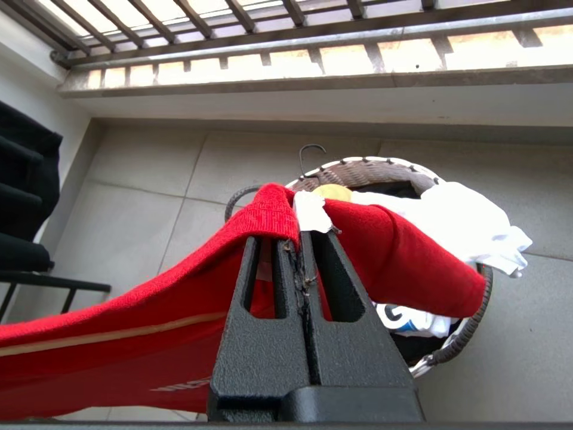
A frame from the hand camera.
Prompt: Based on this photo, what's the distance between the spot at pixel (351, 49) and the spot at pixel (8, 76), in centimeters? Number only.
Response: 116.4

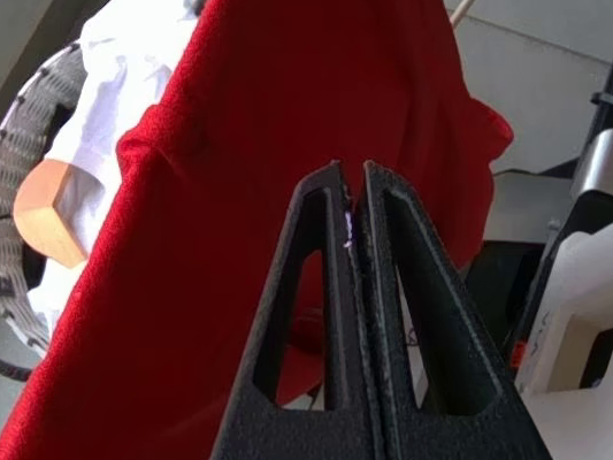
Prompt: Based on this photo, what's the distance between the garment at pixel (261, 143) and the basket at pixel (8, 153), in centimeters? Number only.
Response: 68.8

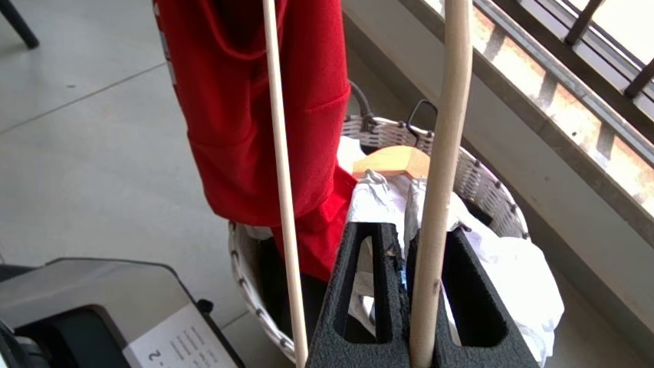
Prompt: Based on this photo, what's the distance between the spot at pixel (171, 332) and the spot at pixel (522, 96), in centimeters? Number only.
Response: 66.3

